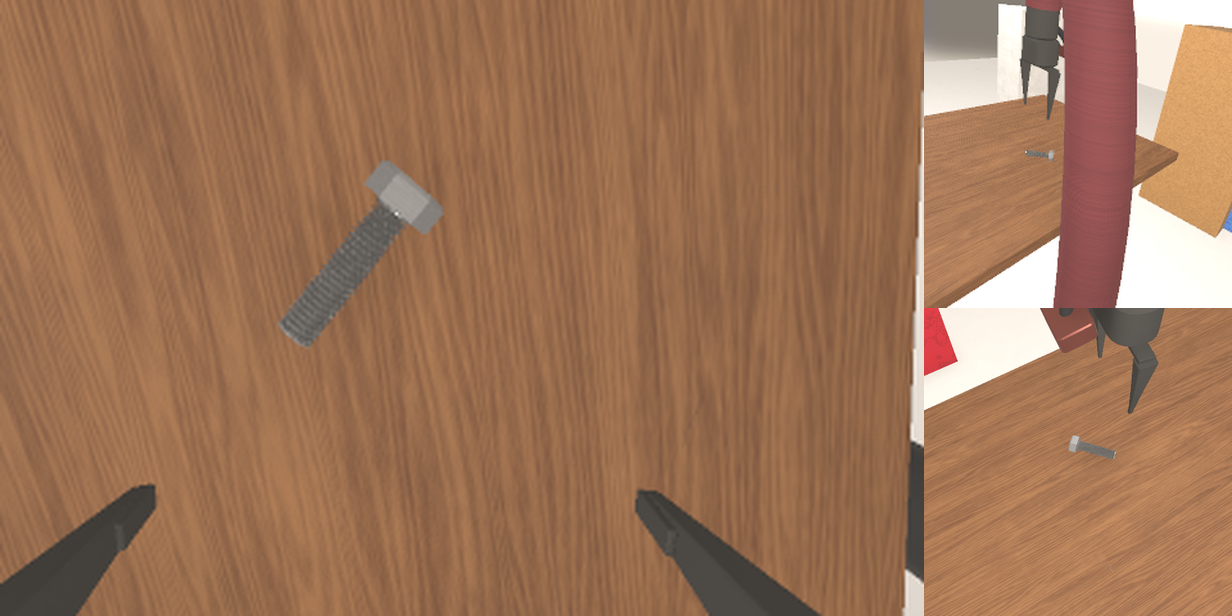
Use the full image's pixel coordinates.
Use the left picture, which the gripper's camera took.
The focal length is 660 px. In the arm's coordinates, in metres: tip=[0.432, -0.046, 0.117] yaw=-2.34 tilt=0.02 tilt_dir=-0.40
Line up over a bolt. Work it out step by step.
Bolt: pixel (361, 252)
Going straight down, the gripper lands at: (399, 339)
Offset right in the image ~ -0.014 m
Offset up in the image ~ 0.036 m
Image right, in the arm's axes = (cos(yaw), sin(yaw)) = (cos(-2.34), sin(-2.34)) = (-0.696, -0.718)
Image up, in the arm's axes = (-sin(yaw), cos(yaw)) = (0.718, -0.696)
Move = offset right * image right + offset up * image up = -0.014 * (-0.696, -0.718) + 0.036 * (0.718, -0.696) = (0.036, -0.015) m
Goal = tip + move = (0.432, -0.046) + (0.036, -0.015) = (0.468, -0.061) m
Distance to move = sqrt(0.036**2 + (-0.015)**2) = 0.039 m
Lined up to begin with (within 0.02 m)? 0.039 >= 0.02, so no
